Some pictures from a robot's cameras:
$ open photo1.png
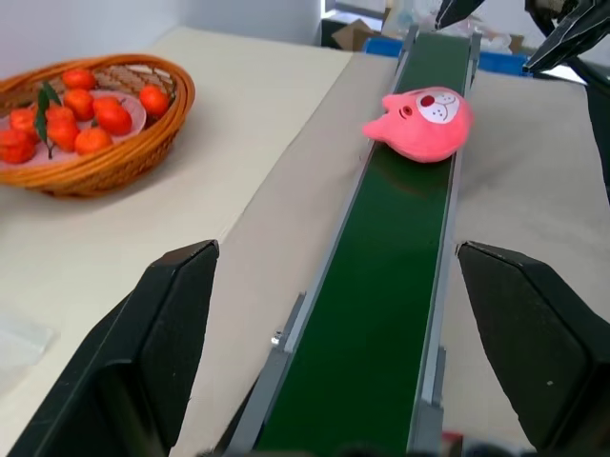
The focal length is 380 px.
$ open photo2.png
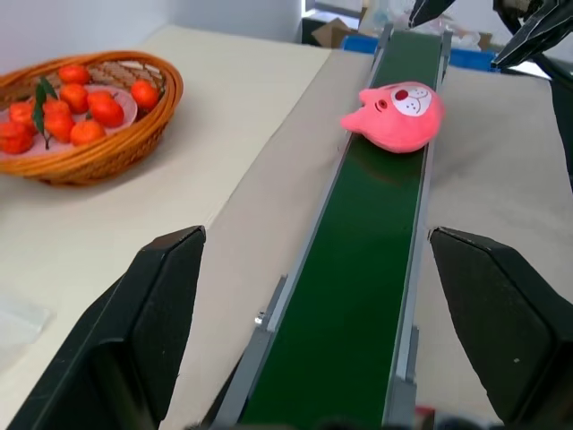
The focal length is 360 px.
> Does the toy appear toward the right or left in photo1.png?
right
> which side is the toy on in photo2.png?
right
